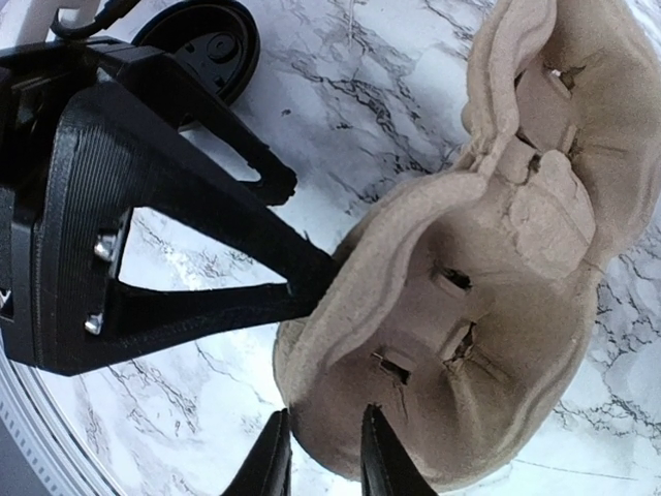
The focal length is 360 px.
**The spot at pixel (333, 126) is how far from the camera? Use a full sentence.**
From the lens, the spot at pixel (333, 126) is about 17.4 cm away.

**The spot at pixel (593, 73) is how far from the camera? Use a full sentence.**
From the lens, the spot at pixel (593, 73) is about 11.1 cm away.

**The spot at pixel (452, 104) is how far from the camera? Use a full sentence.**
From the lens, the spot at pixel (452, 104) is about 16.3 cm away.

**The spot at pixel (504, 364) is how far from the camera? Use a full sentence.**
From the lens, the spot at pixel (504, 364) is about 12.5 cm away.

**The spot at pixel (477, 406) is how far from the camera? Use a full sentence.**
From the lens, the spot at pixel (477, 406) is about 12.2 cm away.

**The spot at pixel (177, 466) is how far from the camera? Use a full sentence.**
From the lens, the spot at pixel (177, 466) is about 19.0 cm away.

